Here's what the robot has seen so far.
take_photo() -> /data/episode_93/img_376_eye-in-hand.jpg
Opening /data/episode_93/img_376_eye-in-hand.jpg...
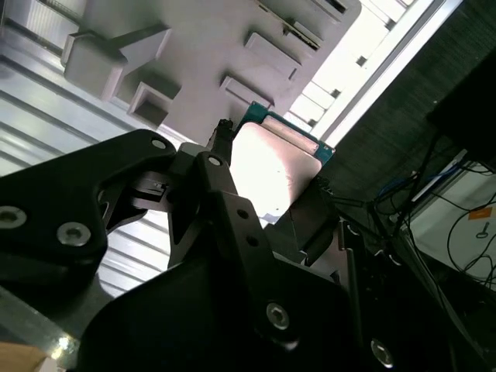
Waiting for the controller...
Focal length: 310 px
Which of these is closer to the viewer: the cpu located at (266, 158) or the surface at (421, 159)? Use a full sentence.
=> Of the cpu located at (266, 158) and the surface at (421, 159), the shallower in depth is the cpu located at (266, 158).
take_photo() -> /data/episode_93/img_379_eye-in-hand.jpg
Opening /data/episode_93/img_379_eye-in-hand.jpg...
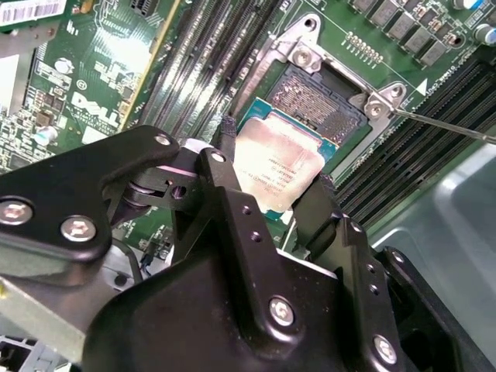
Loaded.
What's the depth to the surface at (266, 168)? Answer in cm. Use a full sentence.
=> The surface at (266, 168) has a depth from the camera of 14 centimetres.
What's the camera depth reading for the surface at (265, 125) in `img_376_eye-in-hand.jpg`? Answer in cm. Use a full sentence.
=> The surface at (265, 125) in `img_376_eye-in-hand.jpg` appears at a camera distance of 13 centimetres.
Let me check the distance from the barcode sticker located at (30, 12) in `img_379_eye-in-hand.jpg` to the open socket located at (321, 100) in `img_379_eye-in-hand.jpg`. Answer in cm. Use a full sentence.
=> The open socket located at (321, 100) in `img_379_eye-in-hand.jpg` lies at a distance from the barcode sticker located at (30, 12) in `img_379_eye-in-hand.jpg` of about 12 centimetres.
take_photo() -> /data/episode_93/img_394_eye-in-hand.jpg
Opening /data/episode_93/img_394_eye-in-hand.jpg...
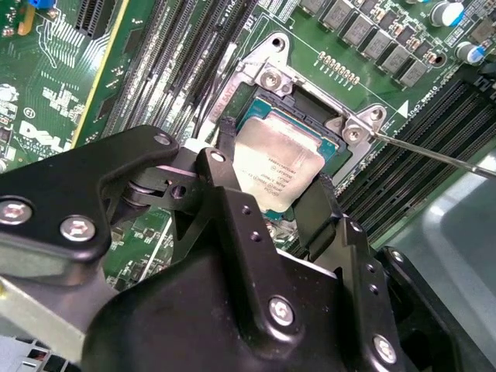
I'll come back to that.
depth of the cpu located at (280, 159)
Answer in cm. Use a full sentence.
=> The cpu located at (280, 159) sits 14 centimetres from the camera.
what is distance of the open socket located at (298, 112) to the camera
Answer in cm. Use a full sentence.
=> The camera sees the open socket located at (298, 112) at a depth of 14 centimetres.
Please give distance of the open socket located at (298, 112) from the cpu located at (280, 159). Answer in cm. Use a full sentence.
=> The direct distance between the open socket located at (298, 112) and the cpu located at (280, 159) works out to 2 centimetres.
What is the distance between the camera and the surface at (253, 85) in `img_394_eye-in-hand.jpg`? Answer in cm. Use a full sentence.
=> The distance between the camera and the surface at (253, 85) in `img_394_eye-in-hand.jpg` comes out to 14 centimetres.
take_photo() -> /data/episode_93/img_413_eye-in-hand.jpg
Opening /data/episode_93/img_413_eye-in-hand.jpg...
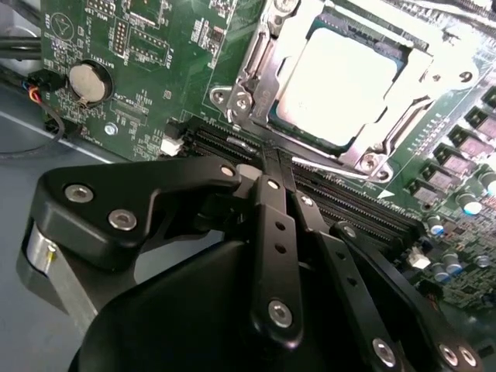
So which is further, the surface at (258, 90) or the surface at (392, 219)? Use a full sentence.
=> Of the surface at (258, 90) and the surface at (392, 219), the one sitting further away is the surface at (392, 219).
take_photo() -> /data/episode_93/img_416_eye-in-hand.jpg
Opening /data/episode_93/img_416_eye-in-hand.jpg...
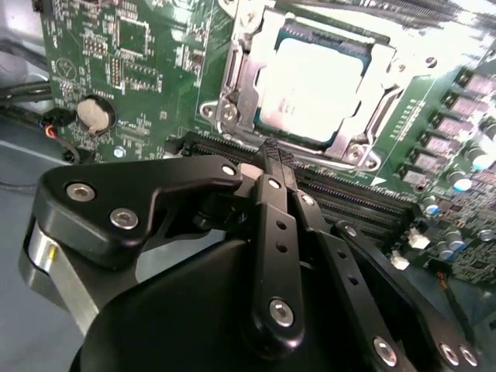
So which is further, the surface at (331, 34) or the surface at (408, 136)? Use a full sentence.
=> Measured from the camera, the farther of the surface at (331, 34) and the surface at (408, 136) is the surface at (408, 136).
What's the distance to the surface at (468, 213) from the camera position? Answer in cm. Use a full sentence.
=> Looking through the camera, the surface at (468, 213) is about 17 centimetres away.
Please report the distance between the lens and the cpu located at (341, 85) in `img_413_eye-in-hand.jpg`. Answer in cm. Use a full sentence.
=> The photo places the cpu located at (341, 85) in `img_413_eye-in-hand.jpg` at a depth of 13 centimetres.
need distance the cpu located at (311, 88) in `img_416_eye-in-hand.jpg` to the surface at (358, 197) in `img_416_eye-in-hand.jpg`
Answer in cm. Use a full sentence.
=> The Euclidean distance from the cpu located at (311, 88) in `img_416_eye-in-hand.jpg` to the surface at (358, 197) in `img_416_eye-in-hand.jpg` measures 7 centimetres.
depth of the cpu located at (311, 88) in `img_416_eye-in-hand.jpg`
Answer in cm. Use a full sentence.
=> Relative to the camera, the cpu located at (311, 88) in `img_416_eye-in-hand.jpg` sits at a depth of 14 centimetres.
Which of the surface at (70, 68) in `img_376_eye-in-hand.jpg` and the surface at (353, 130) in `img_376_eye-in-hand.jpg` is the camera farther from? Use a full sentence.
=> Between the surface at (70, 68) in `img_376_eye-in-hand.jpg` and the surface at (353, 130) in `img_376_eye-in-hand.jpg`, the one lying at greater depth is the surface at (353, 130) in `img_376_eye-in-hand.jpg`.
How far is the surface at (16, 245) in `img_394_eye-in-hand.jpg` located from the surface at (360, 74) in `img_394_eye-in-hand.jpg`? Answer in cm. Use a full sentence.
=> The surface at (16, 245) in `img_394_eye-in-hand.jpg` and the surface at (360, 74) in `img_394_eye-in-hand.jpg` are 13 centimetres apart.
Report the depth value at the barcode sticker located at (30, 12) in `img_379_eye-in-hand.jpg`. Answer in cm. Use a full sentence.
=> In camera coordinates, the barcode sticker located at (30, 12) in `img_379_eye-in-hand.jpg` has a depth of 10 centimetres.
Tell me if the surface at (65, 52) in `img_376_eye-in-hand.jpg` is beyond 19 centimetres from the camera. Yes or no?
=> Yes
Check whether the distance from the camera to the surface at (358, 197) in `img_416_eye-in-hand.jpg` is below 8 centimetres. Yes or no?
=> No
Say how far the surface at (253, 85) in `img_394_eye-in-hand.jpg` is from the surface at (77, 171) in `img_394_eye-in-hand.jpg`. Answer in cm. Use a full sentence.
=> The distance of the surface at (253, 85) in `img_394_eye-in-hand.jpg` from the surface at (77, 171) in `img_394_eye-in-hand.jpg` is about 9 centimetres.
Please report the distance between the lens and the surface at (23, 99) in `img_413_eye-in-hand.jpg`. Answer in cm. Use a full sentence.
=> In camera coordinates, the surface at (23, 99) in `img_413_eye-in-hand.jpg` has a depth of 19 centimetres.
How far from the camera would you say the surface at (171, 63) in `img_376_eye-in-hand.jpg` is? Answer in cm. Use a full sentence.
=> The distance from the camera to the surface at (171, 63) in `img_376_eye-in-hand.jpg` is 31 centimetres.
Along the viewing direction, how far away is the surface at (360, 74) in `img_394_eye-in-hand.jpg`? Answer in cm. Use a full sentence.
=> The z-distance from the camera to the surface at (360, 74) in `img_394_eye-in-hand.jpg` is 13 centimetres.
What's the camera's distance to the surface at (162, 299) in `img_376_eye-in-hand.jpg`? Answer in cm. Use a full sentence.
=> The surface at (162, 299) in `img_376_eye-in-hand.jpg` lies at roughly 6 centimetres from the camera.
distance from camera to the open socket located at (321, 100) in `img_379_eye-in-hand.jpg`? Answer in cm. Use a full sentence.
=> The open socket located at (321, 100) in `img_379_eye-in-hand.jpg` lies at roughly 16 centimetres from the camera.
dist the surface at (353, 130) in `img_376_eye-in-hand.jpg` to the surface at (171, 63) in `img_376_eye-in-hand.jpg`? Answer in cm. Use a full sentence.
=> Measured point to point, the surface at (353, 130) in `img_376_eye-in-hand.jpg` and the surface at (171, 63) in `img_376_eye-in-hand.jpg` are 103 centimetres apart.
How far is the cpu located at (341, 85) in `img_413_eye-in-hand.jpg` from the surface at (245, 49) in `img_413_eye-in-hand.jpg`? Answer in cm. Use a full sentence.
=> Measured in 3D, the distance from the cpu located at (341, 85) in `img_413_eye-in-hand.jpg` to the surface at (245, 49) in `img_413_eye-in-hand.jpg` is 5 centimetres.
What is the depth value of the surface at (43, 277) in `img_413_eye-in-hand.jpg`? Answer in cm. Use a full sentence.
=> The z-distance from the camera to the surface at (43, 277) in `img_413_eye-in-hand.jpg` is 7 centimetres.
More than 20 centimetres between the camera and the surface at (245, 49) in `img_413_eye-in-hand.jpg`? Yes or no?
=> No
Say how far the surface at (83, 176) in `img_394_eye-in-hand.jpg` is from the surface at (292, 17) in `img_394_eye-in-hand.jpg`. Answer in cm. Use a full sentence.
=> The segment joining the surface at (83, 176) in `img_394_eye-in-hand.jpg` and the surface at (292, 17) in `img_394_eye-in-hand.jpg` has a length of 10 centimetres.
